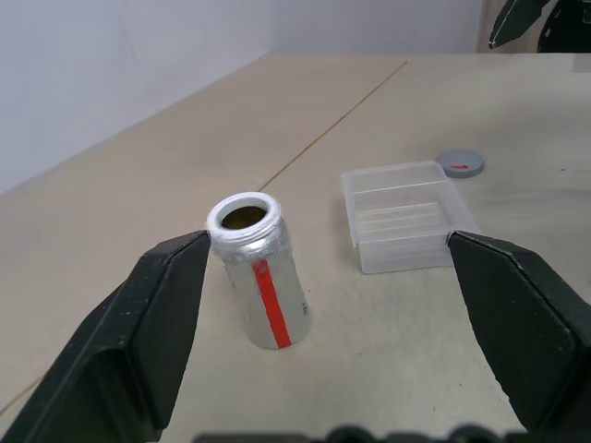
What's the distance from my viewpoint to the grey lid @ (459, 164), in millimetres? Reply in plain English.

The depth of the grey lid @ (459, 164) is 393 mm.

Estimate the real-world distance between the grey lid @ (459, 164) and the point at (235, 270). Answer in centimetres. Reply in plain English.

Measured point to point, the grey lid @ (459, 164) and the point at (235, 270) are 28.9 cm apart.

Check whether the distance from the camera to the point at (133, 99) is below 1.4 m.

yes

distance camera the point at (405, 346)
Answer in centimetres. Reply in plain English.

The camera is separated from the point at (405, 346) by 24.5 cm.

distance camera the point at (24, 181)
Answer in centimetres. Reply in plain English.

The point at (24, 181) has a depth from the camera of 58.9 cm.

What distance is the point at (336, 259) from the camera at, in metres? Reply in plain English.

The distance between the lens and the point at (336, 259) is 0.318 m.

